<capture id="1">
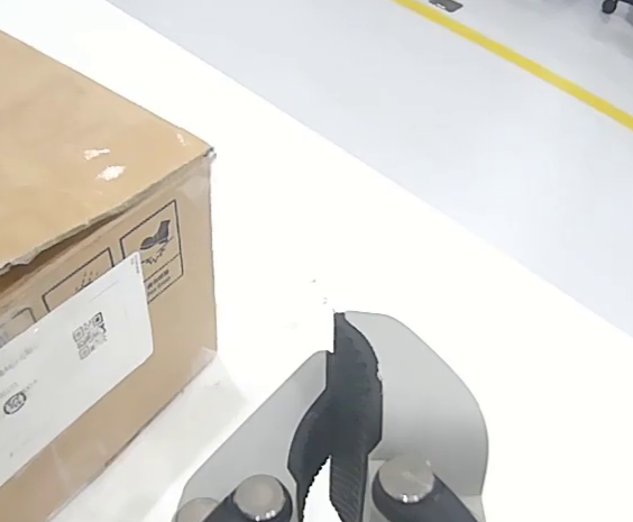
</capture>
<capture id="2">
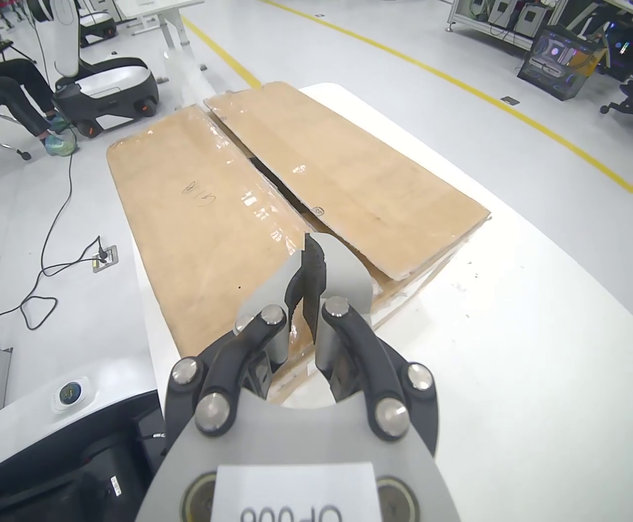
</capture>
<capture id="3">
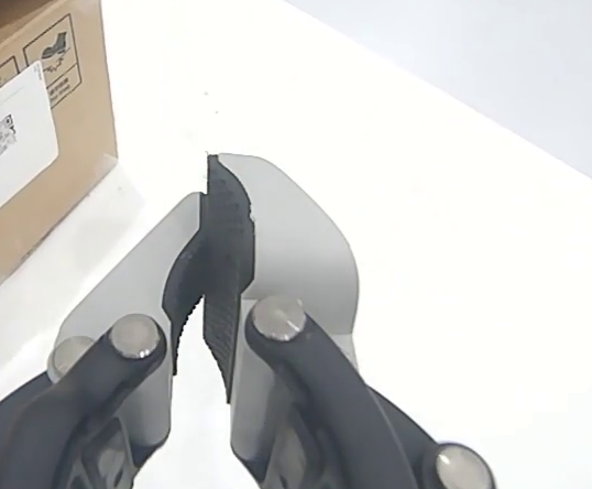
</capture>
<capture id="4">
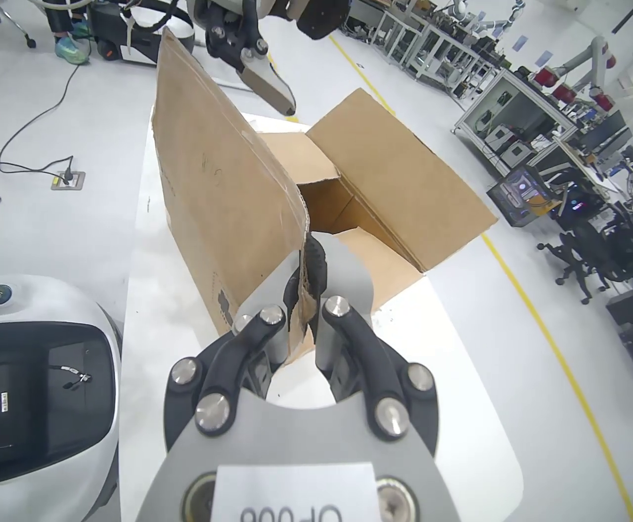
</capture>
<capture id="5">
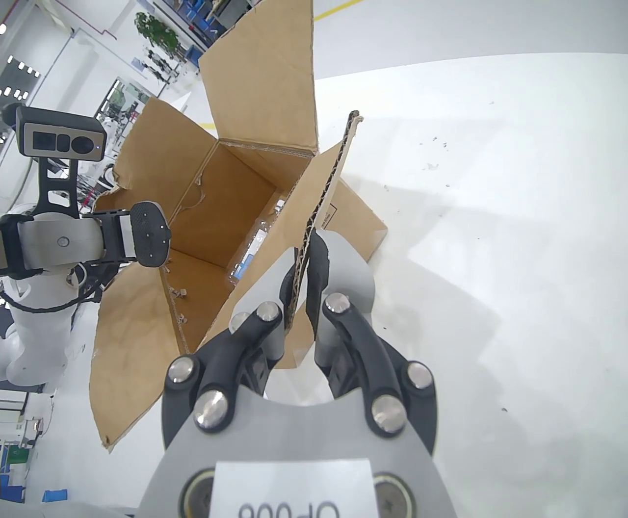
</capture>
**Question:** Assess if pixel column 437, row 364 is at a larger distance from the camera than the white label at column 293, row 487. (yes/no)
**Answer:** Yes.

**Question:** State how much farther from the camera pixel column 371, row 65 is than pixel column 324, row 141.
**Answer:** About 99.2 cm.

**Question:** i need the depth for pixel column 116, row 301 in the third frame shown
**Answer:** About 9.3 cm.

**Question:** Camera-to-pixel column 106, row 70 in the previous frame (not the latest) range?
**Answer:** About 149.7 cm.

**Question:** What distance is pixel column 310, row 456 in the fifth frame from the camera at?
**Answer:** About 5.0 cm.

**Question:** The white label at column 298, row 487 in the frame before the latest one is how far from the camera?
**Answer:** About 4.6 cm.

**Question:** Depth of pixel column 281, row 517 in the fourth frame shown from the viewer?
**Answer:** About 4.3 cm.

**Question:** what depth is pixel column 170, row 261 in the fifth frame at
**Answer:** About 36.1 cm.

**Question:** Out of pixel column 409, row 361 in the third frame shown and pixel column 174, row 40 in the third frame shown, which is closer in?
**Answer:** Pixel column 409, row 361 in the third frame shown.

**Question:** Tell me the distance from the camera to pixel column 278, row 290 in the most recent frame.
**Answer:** About 9.8 cm.

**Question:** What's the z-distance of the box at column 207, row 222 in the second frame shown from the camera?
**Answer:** About 19.1 cm.

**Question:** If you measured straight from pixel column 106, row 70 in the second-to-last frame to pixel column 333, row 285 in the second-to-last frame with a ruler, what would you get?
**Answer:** About 232.6 cm.

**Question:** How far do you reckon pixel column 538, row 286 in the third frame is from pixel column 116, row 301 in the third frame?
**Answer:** About 37.2 cm.

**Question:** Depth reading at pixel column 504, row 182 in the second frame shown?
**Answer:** About 123.6 cm.

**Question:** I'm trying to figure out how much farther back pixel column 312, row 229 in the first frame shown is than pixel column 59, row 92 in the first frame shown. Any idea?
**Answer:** About 19.8 cm.

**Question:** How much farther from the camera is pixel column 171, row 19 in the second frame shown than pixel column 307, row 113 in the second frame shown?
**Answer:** About 114.7 cm.

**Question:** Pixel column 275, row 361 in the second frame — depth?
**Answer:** About 8.8 cm.

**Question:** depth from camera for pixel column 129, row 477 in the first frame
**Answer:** About 30.3 cm.

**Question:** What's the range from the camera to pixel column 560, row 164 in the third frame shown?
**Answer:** About 46.3 cm.

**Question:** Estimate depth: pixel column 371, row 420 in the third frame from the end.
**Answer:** About 7.6 cm.

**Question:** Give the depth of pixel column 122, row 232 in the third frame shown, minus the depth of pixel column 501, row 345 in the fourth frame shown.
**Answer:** -101.1 cm.

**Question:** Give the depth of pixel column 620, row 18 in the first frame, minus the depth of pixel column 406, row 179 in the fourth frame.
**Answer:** 221.0 cm.

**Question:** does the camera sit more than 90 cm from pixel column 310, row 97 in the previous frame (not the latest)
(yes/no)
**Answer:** Yes.

